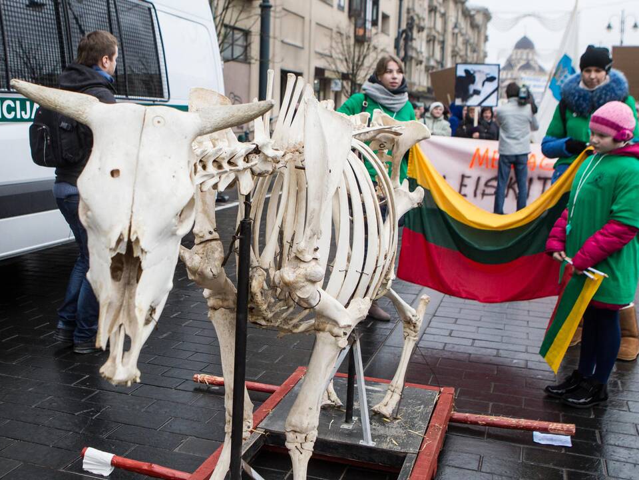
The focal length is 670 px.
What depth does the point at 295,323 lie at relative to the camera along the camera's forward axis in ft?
10.3

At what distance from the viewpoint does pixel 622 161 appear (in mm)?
4446

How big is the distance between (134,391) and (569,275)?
3.20 meters

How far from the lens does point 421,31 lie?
52283 mm

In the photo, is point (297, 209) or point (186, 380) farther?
point (186, 380)

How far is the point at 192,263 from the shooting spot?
2822mm

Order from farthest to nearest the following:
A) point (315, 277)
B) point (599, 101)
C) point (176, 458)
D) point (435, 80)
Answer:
point (435, 80) > point (599, 101) > point (176, 458) > point (315, 277)

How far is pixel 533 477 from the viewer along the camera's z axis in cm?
382

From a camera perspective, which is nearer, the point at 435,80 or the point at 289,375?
the point at 289,375

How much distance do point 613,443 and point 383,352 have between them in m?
2.02

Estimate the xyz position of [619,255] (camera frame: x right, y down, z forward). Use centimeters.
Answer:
(201, 10, 449)

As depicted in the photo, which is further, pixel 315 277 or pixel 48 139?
pixel 48 139

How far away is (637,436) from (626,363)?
58.7 inches

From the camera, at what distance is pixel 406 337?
450 centimetres

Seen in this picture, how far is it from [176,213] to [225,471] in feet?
5.44

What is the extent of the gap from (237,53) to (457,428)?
21676 mm

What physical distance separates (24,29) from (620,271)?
219 inches

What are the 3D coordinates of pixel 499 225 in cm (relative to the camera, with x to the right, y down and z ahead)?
(162, -13, 603)

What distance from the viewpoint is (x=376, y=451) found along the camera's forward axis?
371 cm

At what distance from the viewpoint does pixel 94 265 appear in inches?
81.7

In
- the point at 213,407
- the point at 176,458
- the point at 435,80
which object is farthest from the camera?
the point at 435,80

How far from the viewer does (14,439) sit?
13.1ft

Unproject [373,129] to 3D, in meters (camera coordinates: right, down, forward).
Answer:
(0.33, -0.66, 4.02)
